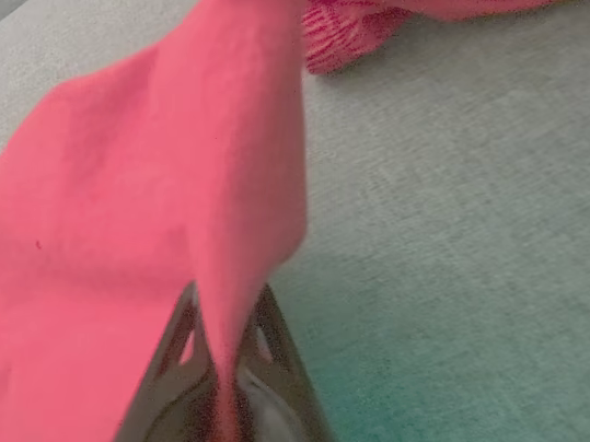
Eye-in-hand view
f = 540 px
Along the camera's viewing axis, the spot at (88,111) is 11.9 cm out.
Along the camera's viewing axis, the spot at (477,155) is 18.2 cm out.
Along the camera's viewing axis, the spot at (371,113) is 20.1 cm out.
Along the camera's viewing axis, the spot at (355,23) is 19.3 cm out.
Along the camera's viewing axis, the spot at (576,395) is 14.4 cm out.
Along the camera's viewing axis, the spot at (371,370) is 16.2 cm out.
